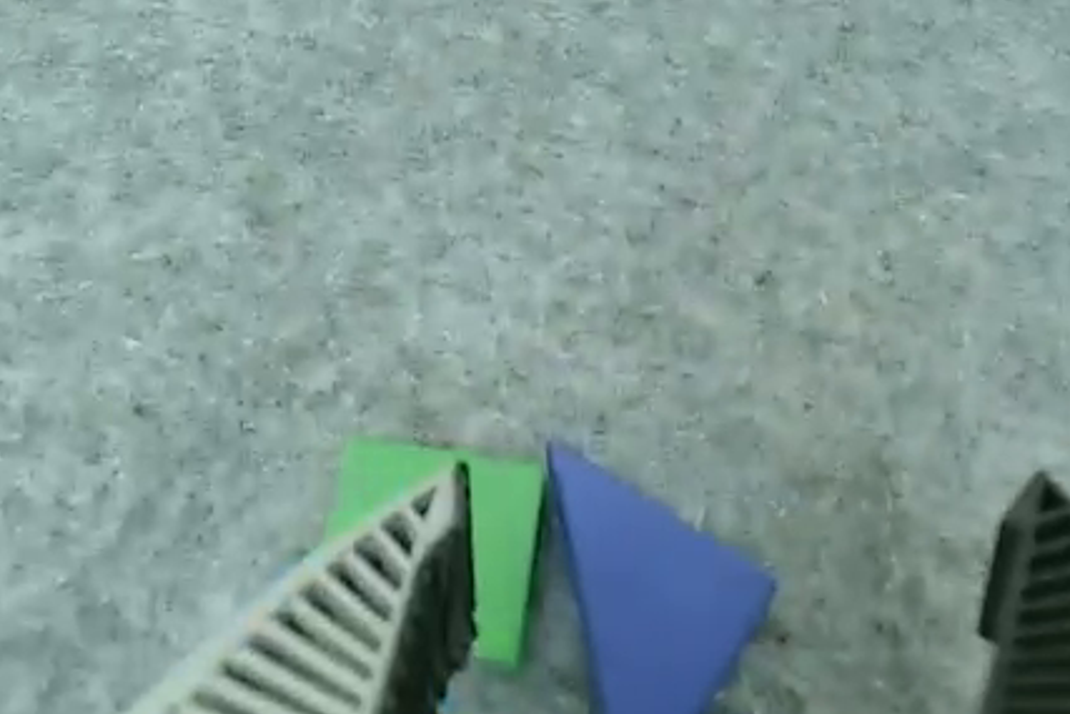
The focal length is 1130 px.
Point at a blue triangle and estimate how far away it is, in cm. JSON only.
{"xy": [670, 600], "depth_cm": 19.2}
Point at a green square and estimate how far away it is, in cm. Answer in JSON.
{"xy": [379, 469], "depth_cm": 19.3}
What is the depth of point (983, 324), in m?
0.250
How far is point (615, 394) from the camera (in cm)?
22.3
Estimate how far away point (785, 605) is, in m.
0.206
